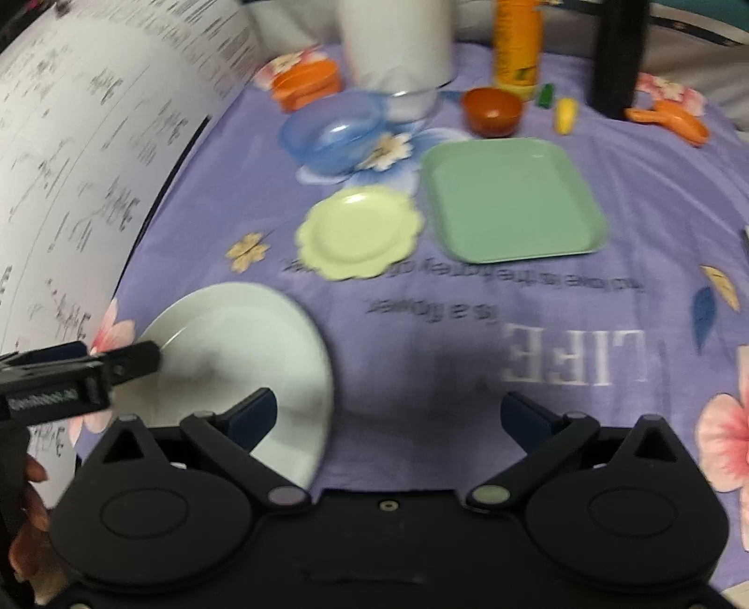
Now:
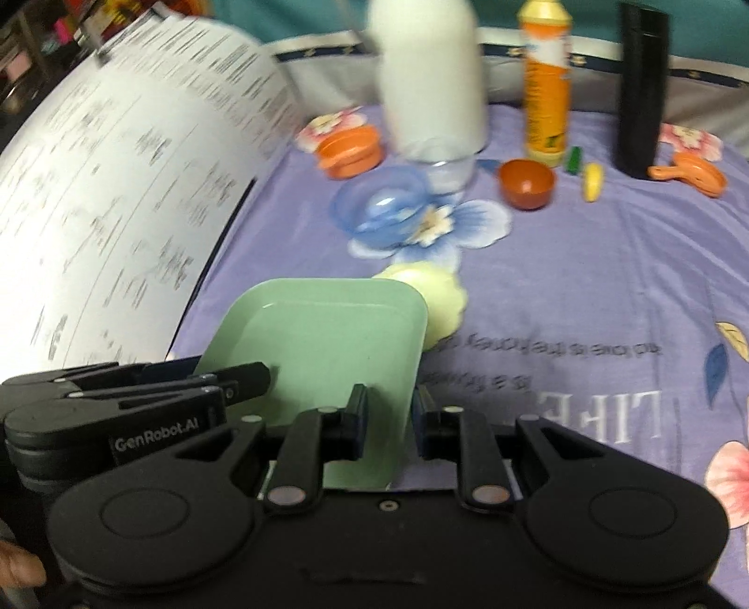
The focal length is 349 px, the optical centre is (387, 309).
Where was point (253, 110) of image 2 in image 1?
[211, 50]
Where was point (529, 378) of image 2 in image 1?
[494, 307]
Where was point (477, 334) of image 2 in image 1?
[434, 258]
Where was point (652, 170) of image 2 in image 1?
[629, 111]
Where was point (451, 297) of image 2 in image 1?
[404, 219]
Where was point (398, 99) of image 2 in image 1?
[358, 29]
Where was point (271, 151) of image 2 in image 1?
[227, 90]
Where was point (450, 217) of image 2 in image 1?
[408, 143]
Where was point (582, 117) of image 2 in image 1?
[556, 59]
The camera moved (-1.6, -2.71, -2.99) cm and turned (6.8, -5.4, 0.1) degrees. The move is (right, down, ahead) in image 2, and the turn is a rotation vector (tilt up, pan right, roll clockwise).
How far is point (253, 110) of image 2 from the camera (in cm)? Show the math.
Same point in image 1: (211, 50)
Lens distortion: too large to triangulate
Depth by eye ≈ 46.6 cm
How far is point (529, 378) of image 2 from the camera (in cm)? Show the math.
Same point in image 1: (494, 307)
Lens distortion: too large to triangulate
Depth by eye ≈ 24.5 cm
